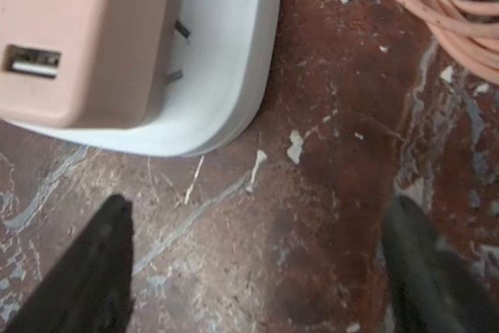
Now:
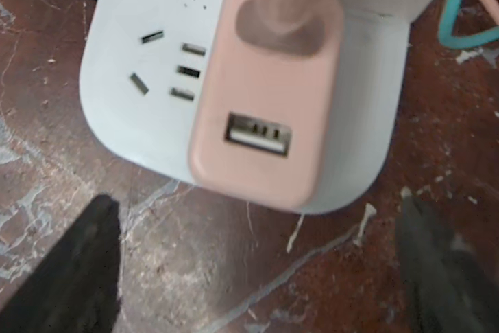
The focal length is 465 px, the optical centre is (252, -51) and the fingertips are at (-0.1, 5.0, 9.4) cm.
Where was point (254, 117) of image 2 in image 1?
[28, 46]
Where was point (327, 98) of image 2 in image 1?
[97, 22]
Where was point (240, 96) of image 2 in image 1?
[17, 28]
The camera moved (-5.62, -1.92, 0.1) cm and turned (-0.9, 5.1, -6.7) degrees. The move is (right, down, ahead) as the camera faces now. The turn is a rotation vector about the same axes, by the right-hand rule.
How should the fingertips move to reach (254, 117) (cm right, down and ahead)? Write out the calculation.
In image 1: (28, 46)
Lens distortion: small
Without the rotation = (28, 46) rotated by (0.9, -5.1, 6.7) degrees = (-35, 13)
Parallax in x = -35 - 254 = -289 px
Pixels from centre = -35 - 252 = -287 px
Depth = (focal length * move right - pixels from centre * move ahead) / parallax = (465 * (-5.62) - (-287) * 0.1) / (-289) = (-2613.3 - (-28.7)) / (-289) = -2584.6 / (-289) = 8.9 cm
Right of the camera ≈ 0.0 cm
Down from the camera ≈ 3.0 cm
Offset = (right, down, depth) - fingertips = (0.0, 3.0, 8.9) - (-0.1, 5.0, 9.4) = (0.1, -2.0, -0.5) cm
Between the fingers? no
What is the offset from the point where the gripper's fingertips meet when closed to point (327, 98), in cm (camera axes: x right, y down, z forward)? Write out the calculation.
In image 1: (97, 22)
Lens distortion: small
Without the rotation = (97, 22) rotated by (0.9, -5.1, 6.7) degrees = (43, -5)
Parallax in x = 43 - 327 = -284 px
Pixels from centre = 43 - 252 = -209 px
Depth = (focal length * move right - pixels from centre * move ahead) / parallax = (465 * (-5.62) - (-209) * 0.1) / (-284) = (-2613.3 - (-20.9)) / (-284) = -2592.4 / (-284) = 9.1 cm
Right of the camera ≈ 1.5 cm
Down from the camera ≈ 2.7 cm
Offset = (right, down, depth) - fingertips = (1.5, 2.7, 9.1) - (-0.1, 5.0, 9.4) = (1.6, -2.3, -0.3) cm
Between the fingers? no
